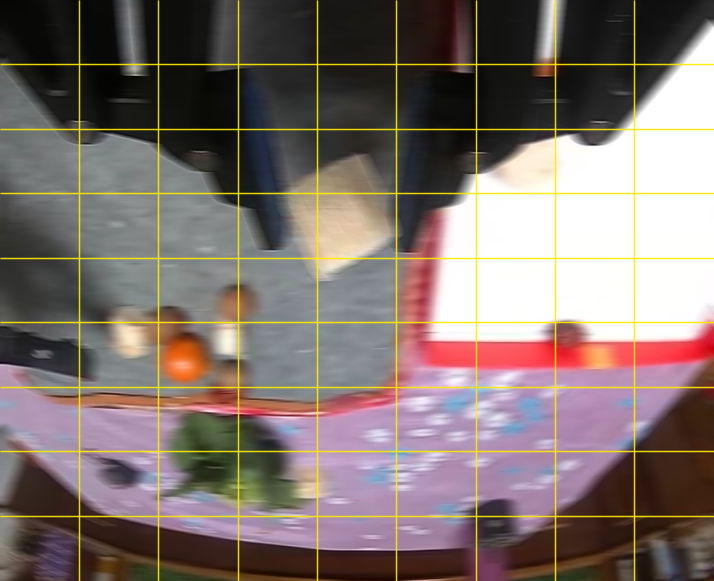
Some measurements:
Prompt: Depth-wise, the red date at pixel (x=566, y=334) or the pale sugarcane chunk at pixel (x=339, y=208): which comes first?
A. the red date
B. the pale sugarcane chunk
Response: B. the pale sugarcane chunk

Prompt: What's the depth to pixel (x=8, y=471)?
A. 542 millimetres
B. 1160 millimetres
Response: B. 1160 millimetres

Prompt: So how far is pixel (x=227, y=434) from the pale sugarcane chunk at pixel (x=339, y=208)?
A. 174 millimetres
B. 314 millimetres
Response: B. 314 millimetres

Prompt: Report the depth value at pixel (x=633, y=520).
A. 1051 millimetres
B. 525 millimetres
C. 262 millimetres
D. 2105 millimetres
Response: A. 1051 millimetres

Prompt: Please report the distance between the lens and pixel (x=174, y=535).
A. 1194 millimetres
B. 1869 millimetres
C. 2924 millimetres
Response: A. 1194 millimetres

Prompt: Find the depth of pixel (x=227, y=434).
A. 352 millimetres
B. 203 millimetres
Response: A. 352 millimetres

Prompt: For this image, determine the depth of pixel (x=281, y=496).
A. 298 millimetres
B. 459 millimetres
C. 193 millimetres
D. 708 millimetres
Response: B. 459 millimetres

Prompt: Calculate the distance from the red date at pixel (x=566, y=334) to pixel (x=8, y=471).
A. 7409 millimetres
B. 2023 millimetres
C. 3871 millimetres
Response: B. 2023 millimetres

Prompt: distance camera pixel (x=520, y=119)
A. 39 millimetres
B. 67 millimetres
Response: B. 67 millimetres

